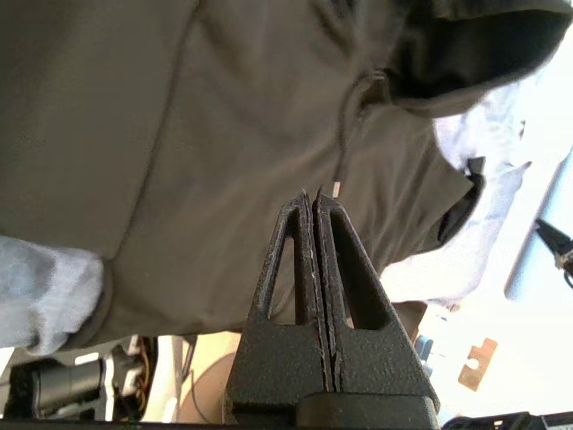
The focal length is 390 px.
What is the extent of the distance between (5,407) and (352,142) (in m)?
0.750

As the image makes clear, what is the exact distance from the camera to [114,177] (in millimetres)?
238

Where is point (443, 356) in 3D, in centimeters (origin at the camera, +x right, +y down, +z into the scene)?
(65.1, 58.7, 162.6)

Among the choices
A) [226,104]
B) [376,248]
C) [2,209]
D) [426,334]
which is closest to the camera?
[2,209]

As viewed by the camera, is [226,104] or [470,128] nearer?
[226,104]

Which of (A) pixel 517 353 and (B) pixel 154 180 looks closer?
(B) pixel 154 180

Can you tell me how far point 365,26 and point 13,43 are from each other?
29.4 cm

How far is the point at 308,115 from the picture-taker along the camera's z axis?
367 millimetres

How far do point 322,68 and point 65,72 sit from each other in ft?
0.714

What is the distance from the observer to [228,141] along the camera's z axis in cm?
30.0

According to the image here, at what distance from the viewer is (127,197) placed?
248mm

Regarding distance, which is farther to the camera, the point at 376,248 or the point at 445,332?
the point at 445,332

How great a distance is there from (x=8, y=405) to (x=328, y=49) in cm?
80.8

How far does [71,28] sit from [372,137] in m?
0.352

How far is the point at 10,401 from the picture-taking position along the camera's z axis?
68.6 cm

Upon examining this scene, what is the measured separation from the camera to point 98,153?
0.741 feet

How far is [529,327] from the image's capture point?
161.5 centimetres

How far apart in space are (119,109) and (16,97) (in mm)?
51

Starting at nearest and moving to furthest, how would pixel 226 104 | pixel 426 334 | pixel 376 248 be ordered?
pixel 226 104 → pixel 376 248 → pixel 426 334

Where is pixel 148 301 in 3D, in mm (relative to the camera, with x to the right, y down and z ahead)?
(-111, 69, 308)

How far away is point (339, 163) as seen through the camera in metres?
0.445

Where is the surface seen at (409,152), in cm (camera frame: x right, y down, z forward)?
(18.0, -9.2, 57.5)

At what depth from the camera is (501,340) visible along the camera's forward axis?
166.2cm
